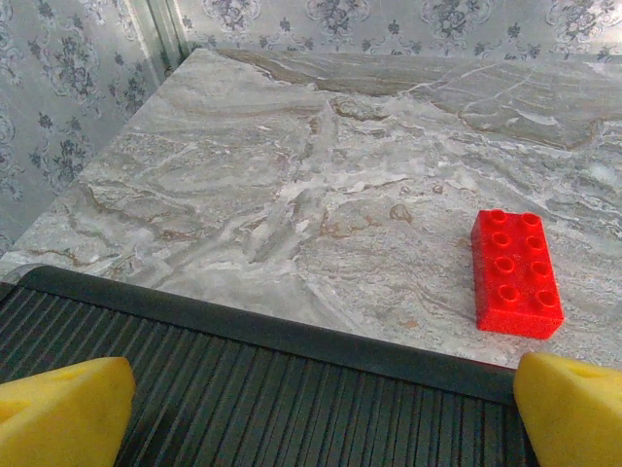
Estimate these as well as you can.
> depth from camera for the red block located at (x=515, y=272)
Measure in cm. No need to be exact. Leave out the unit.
18
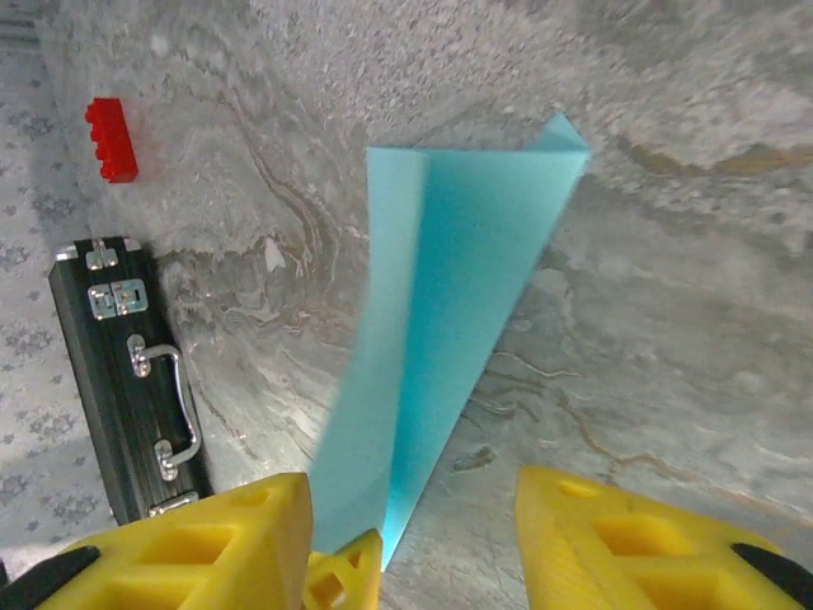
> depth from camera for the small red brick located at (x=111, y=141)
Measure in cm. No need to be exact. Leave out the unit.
41
